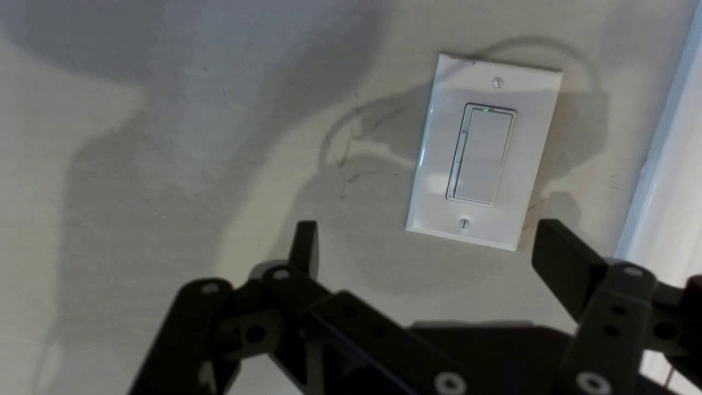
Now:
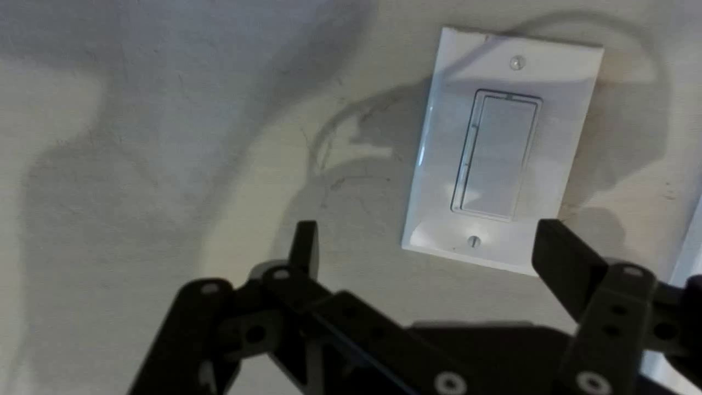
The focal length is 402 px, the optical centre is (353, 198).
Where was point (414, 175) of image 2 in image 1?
[416, 170]
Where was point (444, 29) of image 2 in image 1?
[440, 56]
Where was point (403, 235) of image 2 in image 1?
[407, 219]
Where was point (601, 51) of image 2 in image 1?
[561, 75]
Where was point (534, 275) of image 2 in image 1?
[511, 250]
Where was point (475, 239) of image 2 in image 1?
[465, 221]
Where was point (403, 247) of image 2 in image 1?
[407, 229]
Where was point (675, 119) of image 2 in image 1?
[617, 127]
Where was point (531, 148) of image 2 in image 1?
[508, 149]
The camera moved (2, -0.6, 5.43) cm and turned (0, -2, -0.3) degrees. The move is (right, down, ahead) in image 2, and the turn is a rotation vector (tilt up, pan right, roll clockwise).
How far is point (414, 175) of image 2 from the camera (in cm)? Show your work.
In image 1: (416, 170)
Lens distortion: small
Without the rotation = (416, 170) rotated by (0, 2, 0.3) degrees = (431, 170)
Shift in x = 431 − 414 = 17 px
Pixels from centre = 431 − 353 = 78 px
Depth = (focal length × move right − pixels from centre × move ahead) ÷ shift = (402 × 2 − 78 × 5.43) ÷ 17 = (804 − 423.54) ÷ 17 = 380.46 ÷ 17 = 22.4 cm
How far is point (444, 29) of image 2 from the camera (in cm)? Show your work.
In image 1: (440, 56)
Lens distortion: small
Without the rotation = (440, 56) rotated by (0, 2, 0.3) degrees = (456, 55)
Shift in y = 55 − 29 = 26 px
Pixels from centre = 55 − 198 = -143 px
Depth = (focal length × move down − pixels from centre × move ahead) ÷ shift = (402 × (-0.6) − (-143) × 5.43) ÷ 26 = (-241.2 − (-776.49)) ÷ 26 = 535.29 ÷ 26 = 20.6 cm
